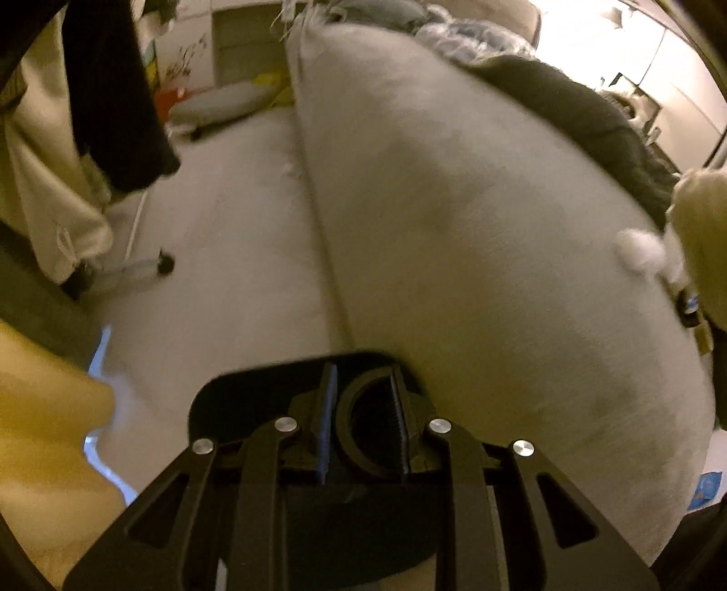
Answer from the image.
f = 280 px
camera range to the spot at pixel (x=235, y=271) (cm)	57.8
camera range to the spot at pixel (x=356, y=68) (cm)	35.2
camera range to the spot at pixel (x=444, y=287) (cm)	20.1
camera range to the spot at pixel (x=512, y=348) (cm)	14.8
